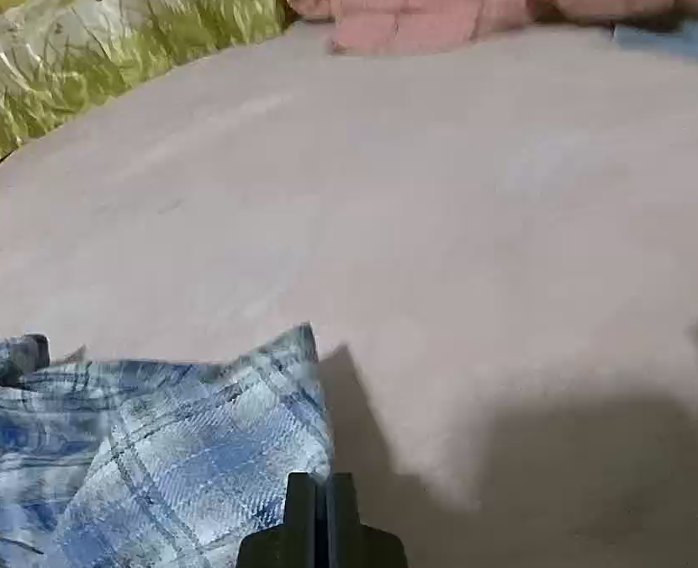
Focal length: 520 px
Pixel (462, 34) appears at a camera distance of 540 mm.
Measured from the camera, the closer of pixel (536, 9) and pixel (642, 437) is pixel (642, 437).
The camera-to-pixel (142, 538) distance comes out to 139 mm.
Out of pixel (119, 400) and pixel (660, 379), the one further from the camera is pixel (119, 400).
